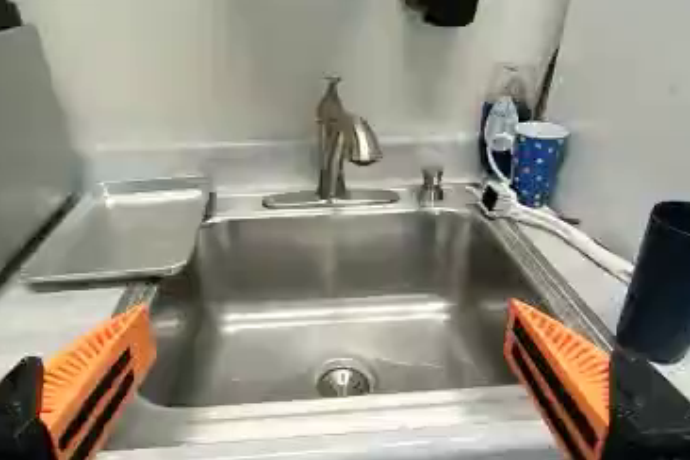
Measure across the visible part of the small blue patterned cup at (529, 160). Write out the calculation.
Physical span ≈ 7.6 cm
Edges: (513, 156), (557, 169)
Span in pixels = √((557 - 513)² + (169 - 156)²) = 46 px
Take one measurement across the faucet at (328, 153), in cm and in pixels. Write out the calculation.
Physical span ≈ 21.3 cm
Edges: (326, 87), (331, 204)
Span in pixels = √((331 - 326)² + (204 - 87)²) = 117 px
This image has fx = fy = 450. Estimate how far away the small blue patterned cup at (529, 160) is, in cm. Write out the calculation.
Depth = focal length × physical span / span in pixels = 450 × 7.6 / 46 = 74.3 cm
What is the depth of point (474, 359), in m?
0.77
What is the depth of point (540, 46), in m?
0.86
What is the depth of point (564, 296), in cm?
61.0
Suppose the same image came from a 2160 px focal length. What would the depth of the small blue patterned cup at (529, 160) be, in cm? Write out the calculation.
Depth = focal length × physical span / span in pixels = 2160 × 7.6 / 46 = 356.9 cm
